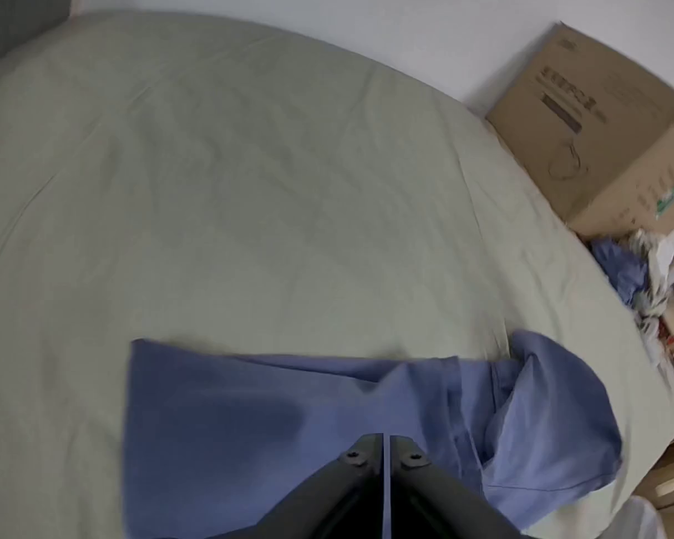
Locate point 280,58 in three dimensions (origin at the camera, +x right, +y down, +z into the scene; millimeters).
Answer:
(-132, -434, 558)

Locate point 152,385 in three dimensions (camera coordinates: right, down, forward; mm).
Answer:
(-111, 64, 158)

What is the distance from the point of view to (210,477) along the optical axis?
0.455ft

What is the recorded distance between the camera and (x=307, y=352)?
212mm

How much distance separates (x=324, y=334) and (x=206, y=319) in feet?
0.28

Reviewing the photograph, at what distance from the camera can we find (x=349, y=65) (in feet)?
2.27

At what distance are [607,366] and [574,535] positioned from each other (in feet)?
1.00

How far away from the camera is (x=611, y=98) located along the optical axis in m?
0.54

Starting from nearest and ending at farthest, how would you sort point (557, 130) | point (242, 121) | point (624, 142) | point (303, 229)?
point (303, 229) → point (242, 121) → point (624, 142) → point (557, 130)

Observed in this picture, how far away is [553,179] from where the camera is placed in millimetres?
726

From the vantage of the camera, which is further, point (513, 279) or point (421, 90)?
point (421, 90)

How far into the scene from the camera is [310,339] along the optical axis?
8.61 inches

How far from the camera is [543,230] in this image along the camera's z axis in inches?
21.29

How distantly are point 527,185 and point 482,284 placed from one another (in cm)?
53.3

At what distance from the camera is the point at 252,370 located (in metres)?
0.19

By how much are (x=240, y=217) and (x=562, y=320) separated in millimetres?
440

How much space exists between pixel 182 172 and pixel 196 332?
0.16 m

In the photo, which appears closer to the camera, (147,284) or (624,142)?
(147,284)

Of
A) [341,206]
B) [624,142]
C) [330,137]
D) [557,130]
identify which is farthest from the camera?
[557,130]

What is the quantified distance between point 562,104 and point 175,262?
1051 mm

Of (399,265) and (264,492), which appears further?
(399,265)

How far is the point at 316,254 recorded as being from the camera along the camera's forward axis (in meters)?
0.27

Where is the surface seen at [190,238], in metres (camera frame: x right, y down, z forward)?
(-0.115, -0.026, 0.233)
